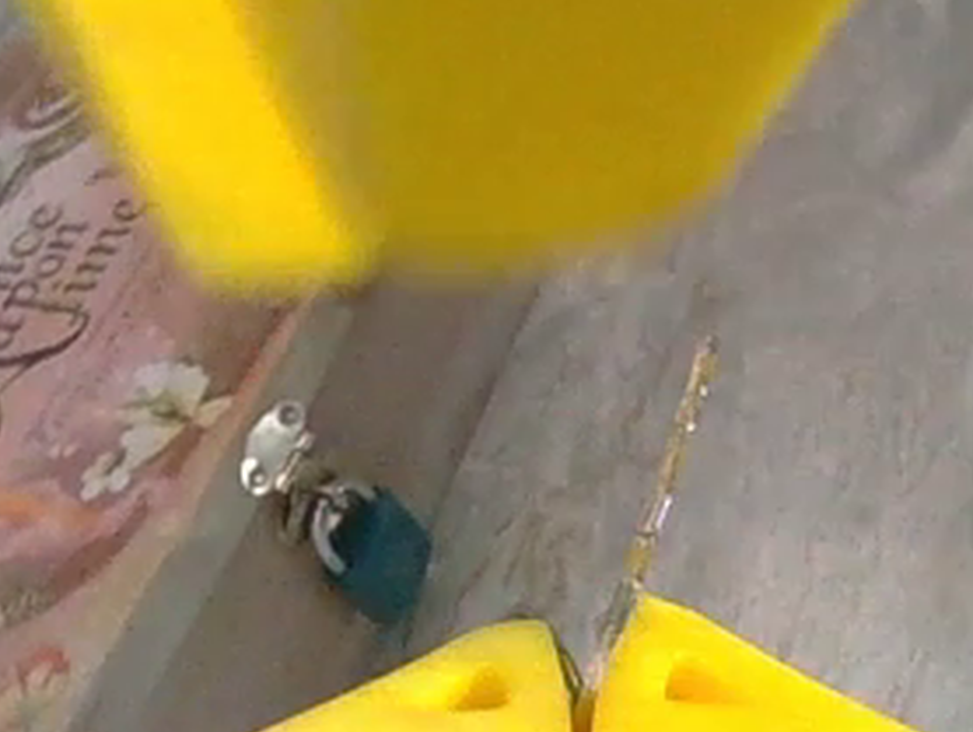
[INFO] the tiny dark teal-blue padlock @ (372, 544) depth (centimetres): 31.9
[INFO] the tiny dark teal-blue padlock @ (372, 544) grasp width (centimetres): 2.5
